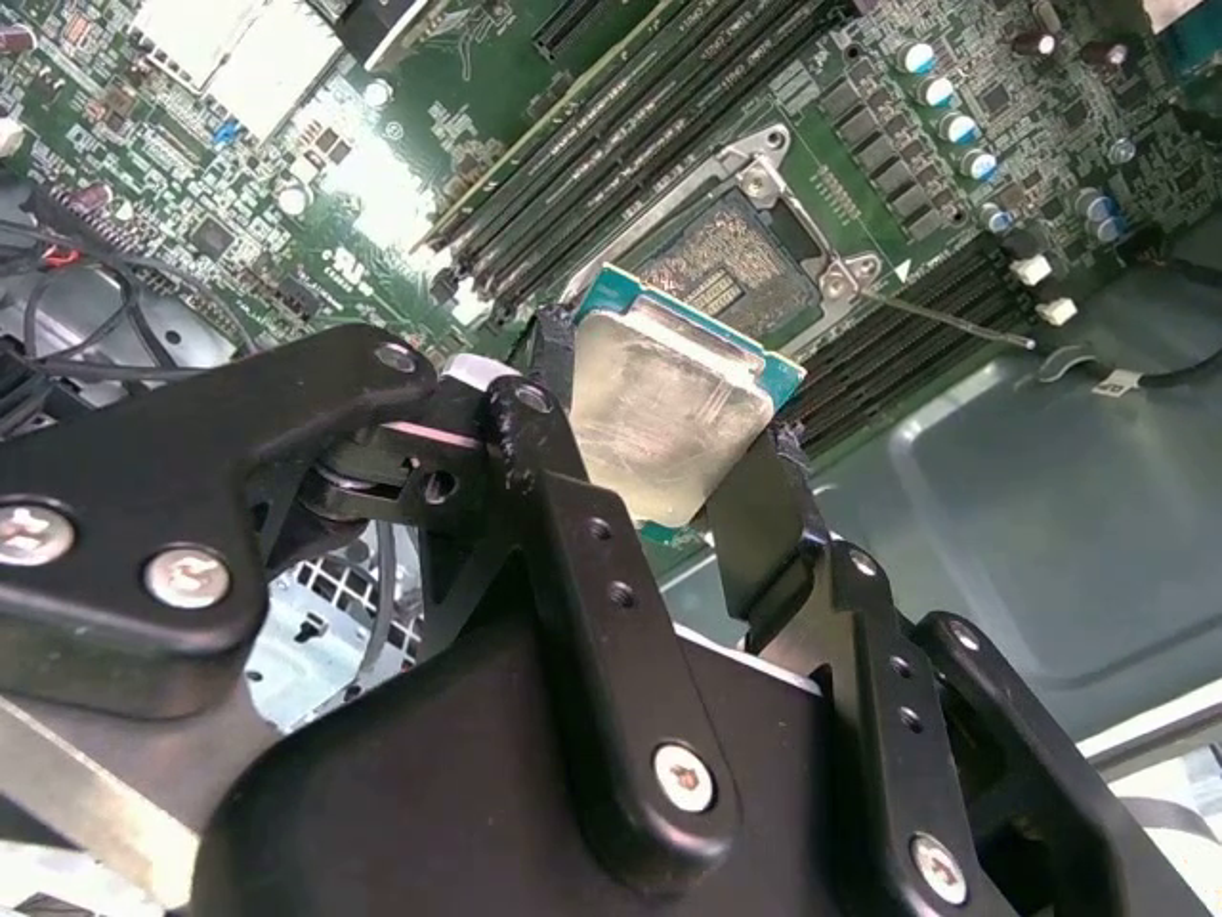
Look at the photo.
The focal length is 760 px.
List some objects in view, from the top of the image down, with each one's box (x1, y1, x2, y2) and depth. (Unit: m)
1. green motherboard: [0, 0, 1222, 359]; 0.248 m
2. black RAM slot: [472, 0, 790, 283]; 0.230 m
3. black RAM slot: [428, 0, 739, 262]; 0.220 m
4. black RAM slot: [491, 2, 852, 309]; 0.226 m
5. black RAM slot: [781, 237, 1033, 455]; 0.286 m

